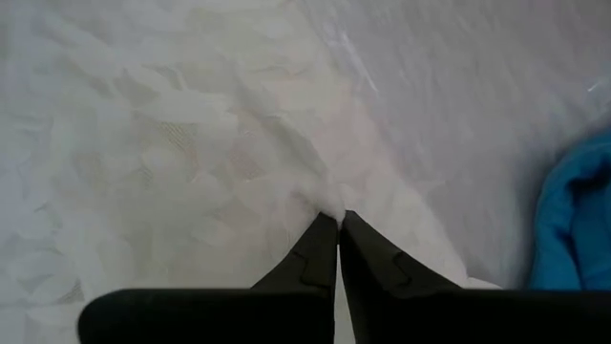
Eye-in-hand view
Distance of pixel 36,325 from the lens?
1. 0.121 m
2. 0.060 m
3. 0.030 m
1
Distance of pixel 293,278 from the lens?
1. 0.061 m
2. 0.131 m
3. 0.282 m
1
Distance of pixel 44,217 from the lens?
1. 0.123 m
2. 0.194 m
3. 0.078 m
1
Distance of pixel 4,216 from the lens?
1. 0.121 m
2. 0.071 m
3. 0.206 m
1
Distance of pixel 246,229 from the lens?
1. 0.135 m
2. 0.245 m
1
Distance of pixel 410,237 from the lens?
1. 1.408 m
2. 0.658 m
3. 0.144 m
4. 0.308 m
3
